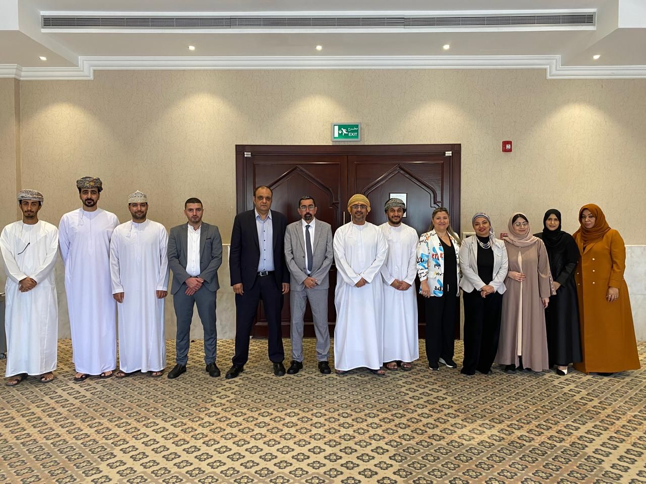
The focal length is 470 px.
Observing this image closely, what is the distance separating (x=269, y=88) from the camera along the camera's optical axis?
5.79 metres

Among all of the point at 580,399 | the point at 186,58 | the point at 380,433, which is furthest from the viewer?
the point at 186,58

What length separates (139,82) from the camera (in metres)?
5.79

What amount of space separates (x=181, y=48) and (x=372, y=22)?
219 cm

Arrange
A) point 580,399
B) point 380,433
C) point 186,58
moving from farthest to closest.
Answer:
1. point 186,58
2. point 580,399
3. point 380,433

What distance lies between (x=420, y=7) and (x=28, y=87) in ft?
15.6

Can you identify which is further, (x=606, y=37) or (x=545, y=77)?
(x=545, y=77)

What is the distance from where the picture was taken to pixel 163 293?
14.9 feet

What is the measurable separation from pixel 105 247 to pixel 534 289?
4103mm

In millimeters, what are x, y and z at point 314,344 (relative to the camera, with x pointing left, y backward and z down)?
(101, -5723, 1238)

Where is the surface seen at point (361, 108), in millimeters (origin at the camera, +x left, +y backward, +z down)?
(-474, -5797, -1645)

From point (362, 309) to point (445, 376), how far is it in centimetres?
100

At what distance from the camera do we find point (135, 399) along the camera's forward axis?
3.94 meters

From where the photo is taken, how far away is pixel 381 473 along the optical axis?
9.11 feet

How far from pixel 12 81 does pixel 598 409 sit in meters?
6.98

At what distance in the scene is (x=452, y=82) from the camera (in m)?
5.79

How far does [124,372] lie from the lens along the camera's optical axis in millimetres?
4523

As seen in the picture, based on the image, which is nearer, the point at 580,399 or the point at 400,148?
the point at 580,399

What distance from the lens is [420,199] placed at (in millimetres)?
5871

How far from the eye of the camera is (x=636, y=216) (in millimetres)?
5805

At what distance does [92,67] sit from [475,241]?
4.93 m

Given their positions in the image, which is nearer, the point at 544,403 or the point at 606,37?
the point at 544,403

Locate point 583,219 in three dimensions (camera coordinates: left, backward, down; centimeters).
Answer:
(-254, -461, -22)
